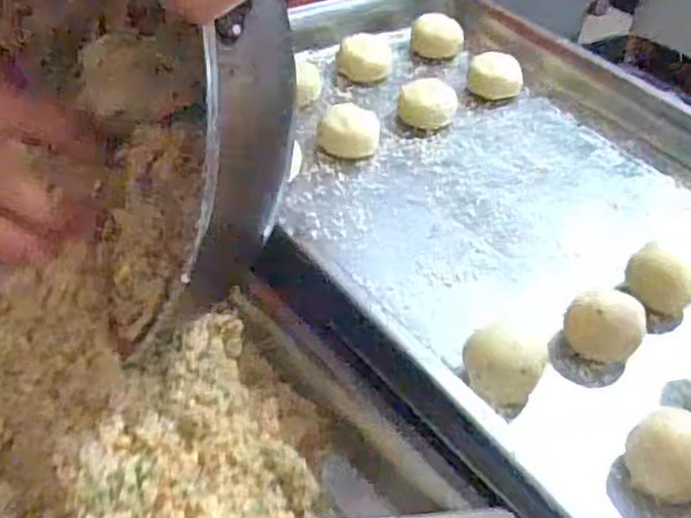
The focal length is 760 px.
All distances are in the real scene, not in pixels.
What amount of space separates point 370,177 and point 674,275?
23.9 cm

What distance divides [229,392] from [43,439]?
4.15 inches

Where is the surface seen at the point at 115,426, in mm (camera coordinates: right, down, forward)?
(-109, 79, 359)

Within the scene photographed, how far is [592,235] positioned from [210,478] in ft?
1.12

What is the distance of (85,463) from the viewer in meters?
0.34

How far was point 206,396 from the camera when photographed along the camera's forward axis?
417 millimetres

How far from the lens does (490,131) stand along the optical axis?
68.4 centimetres

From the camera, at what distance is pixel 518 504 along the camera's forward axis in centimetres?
37.2

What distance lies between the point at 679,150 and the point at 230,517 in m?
0.49

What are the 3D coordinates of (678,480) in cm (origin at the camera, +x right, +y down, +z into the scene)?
(17.0, 11.3, 39.0)

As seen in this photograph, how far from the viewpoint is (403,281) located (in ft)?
1.70

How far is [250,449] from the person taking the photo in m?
0.41

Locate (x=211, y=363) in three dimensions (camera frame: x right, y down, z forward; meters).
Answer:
(-0.079, 0.062, 0.451)

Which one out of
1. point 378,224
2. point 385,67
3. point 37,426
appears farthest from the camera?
point 385,67

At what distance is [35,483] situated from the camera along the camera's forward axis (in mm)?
353

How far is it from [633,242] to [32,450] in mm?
432

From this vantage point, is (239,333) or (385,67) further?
(385,67)

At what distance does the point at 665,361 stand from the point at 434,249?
0.17m

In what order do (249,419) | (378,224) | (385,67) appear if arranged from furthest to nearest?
(385,67) > (378,224) > (249,419)

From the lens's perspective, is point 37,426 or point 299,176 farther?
point 299,176

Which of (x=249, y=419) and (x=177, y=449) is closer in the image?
(x=177, y=449)

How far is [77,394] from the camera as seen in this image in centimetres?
36.3

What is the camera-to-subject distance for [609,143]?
0.66m
